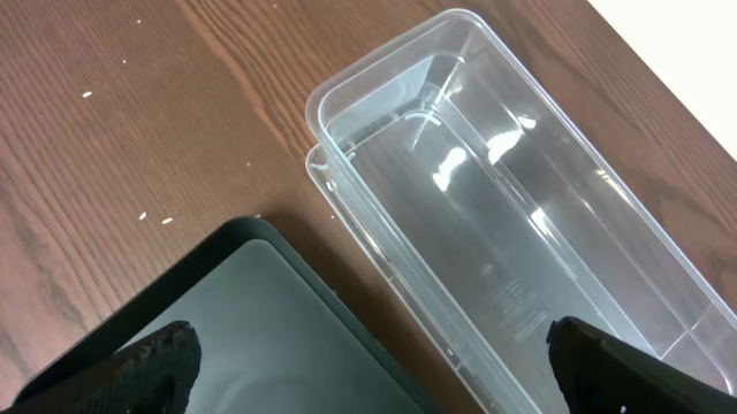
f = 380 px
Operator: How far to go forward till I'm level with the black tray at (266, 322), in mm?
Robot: 138 mm ahead.
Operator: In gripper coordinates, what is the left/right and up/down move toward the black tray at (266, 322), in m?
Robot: Move 0.077 m to the left and 0.124 m down.
